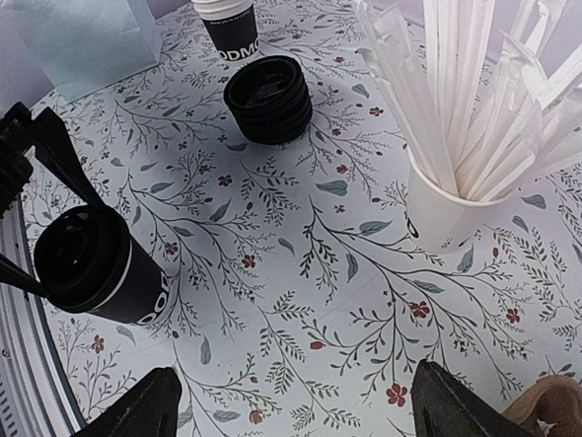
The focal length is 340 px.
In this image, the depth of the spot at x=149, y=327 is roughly two hundred ninety-six millimetres.
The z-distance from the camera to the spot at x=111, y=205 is three hundred eighty-two millimetres.
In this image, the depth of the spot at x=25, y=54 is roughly five hundred twenty-seven millimetres.
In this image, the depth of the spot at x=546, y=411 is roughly one hundred eighty-four millimetres.
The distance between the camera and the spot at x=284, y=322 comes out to two hundred eighty-three millimetres.
